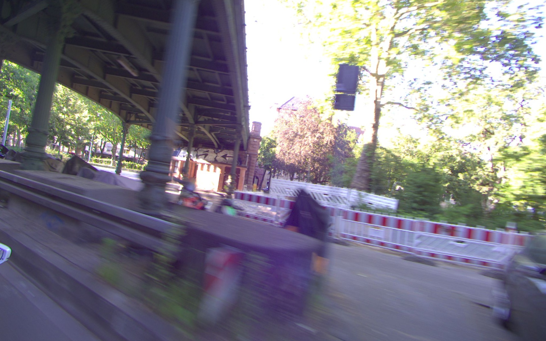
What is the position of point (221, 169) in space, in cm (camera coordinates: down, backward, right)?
(-83, -2742, -514)

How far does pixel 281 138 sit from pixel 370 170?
24573mm

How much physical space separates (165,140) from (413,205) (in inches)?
436

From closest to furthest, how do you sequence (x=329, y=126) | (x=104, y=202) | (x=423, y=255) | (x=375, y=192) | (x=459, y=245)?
(x=104, y=202), (x=423, y=255), (x=459, y=245), (x=375, y=192), (x=329, y=126)

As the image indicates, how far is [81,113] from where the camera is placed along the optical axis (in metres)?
28.8

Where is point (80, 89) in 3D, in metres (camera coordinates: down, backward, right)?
(-5.30, -17.45, -12.03)

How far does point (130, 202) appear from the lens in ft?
14.0

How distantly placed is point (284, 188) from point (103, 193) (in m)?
10.8

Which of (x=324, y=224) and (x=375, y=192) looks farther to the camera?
(x=375, y=192)

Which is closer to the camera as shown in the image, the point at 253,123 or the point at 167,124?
the point at 167,124

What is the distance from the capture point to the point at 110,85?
1461cm

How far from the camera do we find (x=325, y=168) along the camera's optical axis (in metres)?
33.9

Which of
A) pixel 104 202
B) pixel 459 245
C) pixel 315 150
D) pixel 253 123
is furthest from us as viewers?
pixel 315 150

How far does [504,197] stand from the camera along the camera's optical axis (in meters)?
13.6

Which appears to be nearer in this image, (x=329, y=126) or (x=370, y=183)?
(x=370, y=183)

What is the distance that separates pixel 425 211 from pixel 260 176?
66.4 meters

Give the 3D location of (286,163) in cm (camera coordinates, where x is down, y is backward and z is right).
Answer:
(-199, -3916, 166)

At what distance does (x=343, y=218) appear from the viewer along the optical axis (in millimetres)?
8654

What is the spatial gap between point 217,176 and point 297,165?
11.0m

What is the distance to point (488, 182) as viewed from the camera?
35.6 metres

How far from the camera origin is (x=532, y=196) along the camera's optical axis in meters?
10.6

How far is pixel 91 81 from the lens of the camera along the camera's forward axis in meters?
16.9

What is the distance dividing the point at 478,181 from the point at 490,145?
616 centimetres
